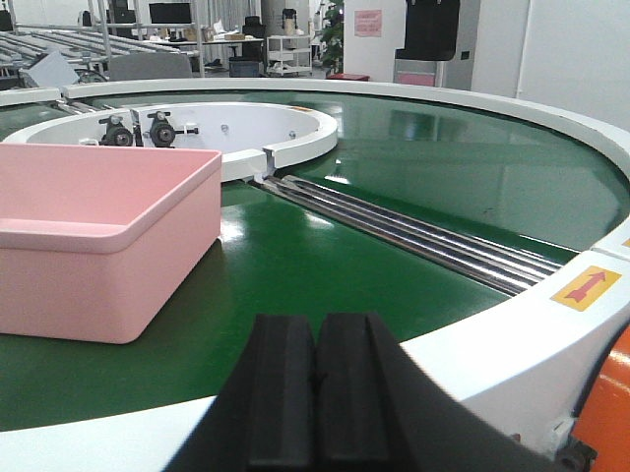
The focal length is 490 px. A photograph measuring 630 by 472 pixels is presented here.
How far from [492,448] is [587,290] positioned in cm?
34.2

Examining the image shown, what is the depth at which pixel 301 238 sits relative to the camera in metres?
0.571

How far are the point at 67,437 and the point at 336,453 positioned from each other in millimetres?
236

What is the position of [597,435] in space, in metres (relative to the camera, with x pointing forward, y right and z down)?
(0.328, 0.190, 0.143)

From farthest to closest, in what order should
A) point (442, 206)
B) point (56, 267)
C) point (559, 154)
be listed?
point (559, 154)
point (442, 206)
point (56, 267)

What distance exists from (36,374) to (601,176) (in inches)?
31.17

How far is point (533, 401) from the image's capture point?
310mm

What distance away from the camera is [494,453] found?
70 mm

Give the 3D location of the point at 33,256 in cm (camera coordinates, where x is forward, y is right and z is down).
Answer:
(35.9, -20.0, 2.6)

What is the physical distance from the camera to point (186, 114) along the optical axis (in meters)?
1.214

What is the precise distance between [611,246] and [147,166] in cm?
47.2

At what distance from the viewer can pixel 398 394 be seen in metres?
0.084

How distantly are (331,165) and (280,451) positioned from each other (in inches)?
31.40

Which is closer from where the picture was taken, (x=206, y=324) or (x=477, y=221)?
(x=206, y=324)

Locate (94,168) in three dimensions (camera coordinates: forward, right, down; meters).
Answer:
(0.576, -0.251, -0.061)

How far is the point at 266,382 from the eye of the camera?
3.52 inches

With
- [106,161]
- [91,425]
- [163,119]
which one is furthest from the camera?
[163,119]

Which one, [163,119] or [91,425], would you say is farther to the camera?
[163,119]

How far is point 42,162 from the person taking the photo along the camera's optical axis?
0.587 metres

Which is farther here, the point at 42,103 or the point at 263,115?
the point at 42,103

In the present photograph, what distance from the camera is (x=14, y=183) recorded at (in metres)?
0.603

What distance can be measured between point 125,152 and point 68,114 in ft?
2.941

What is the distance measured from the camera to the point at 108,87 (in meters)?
1.586
